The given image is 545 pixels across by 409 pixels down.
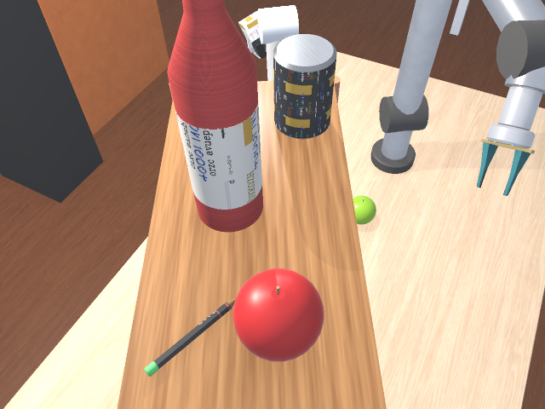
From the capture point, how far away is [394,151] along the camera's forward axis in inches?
54.58

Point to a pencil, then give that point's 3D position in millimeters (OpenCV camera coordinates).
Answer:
(188, 338), at (-77, 124, 443)

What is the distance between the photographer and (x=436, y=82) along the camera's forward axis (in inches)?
66.91

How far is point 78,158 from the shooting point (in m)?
2.540

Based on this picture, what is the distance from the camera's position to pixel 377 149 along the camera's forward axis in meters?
1.441

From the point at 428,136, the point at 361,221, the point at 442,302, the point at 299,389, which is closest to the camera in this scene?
the point at 299,389

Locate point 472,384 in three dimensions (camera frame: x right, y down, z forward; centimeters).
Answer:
(42.9, 38.7, 103.2)

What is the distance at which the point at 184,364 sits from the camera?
43.7 cm

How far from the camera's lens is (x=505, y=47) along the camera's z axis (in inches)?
33.50

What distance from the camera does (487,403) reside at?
1007mm

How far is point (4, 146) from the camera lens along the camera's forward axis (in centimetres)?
236.0

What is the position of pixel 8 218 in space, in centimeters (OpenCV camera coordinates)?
(-136.0, 7.3, 248.1)

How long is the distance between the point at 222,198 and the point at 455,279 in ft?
2.929

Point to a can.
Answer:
(303,85)

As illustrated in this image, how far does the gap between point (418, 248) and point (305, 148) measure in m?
0.753

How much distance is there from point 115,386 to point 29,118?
1.563 metres

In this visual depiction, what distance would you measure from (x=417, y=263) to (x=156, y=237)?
86.6 centimetres

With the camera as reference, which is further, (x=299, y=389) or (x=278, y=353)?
(x=299, y=389)
